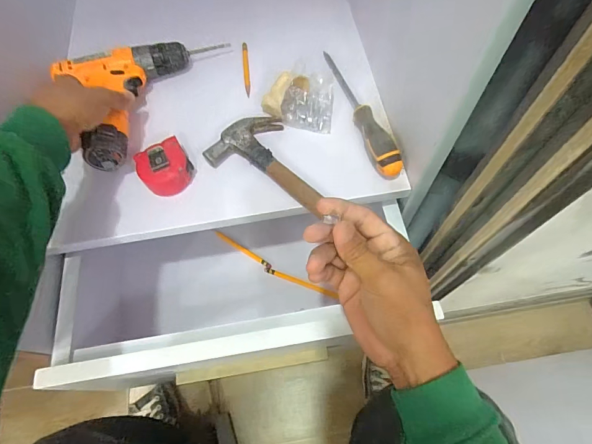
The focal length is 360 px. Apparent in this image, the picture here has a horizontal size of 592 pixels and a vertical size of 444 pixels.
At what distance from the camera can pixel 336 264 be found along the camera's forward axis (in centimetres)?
34.9

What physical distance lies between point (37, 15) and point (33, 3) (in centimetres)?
1.5

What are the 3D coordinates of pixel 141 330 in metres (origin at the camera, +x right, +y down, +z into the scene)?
(-0.242, 0.170, 0.570)

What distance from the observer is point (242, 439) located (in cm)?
80.5

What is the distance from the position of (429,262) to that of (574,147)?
29.3cm

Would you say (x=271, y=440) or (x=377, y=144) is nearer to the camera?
(x=377, y=144)

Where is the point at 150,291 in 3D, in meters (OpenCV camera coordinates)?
(-0.235, 0.113, 0.589)

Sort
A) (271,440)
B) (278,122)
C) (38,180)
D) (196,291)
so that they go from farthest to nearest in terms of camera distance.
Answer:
1. (271,440)
2. (196,291)
3. (278,122)
4. (38,180)

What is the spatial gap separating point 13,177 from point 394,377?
0.365 metres

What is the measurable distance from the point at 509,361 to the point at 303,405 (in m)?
0.499

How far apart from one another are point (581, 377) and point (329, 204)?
77.6 centimetres

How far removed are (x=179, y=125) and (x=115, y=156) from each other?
0.101 metres

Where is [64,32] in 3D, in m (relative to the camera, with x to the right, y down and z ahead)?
(-0.359, -0.293, 0.564)

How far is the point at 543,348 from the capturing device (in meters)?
0.852

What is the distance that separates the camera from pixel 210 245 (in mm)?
606

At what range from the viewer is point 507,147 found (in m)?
0.281

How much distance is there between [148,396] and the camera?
2.657 feet

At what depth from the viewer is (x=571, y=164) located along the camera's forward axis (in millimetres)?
224

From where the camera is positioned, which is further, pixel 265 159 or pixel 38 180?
pixel 265 159

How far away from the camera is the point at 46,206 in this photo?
333 millimetres

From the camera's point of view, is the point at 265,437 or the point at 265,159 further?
the point at 265,437

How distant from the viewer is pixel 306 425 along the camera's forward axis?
81.8cm

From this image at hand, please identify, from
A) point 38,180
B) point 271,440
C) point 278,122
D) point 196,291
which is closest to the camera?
point 38,180
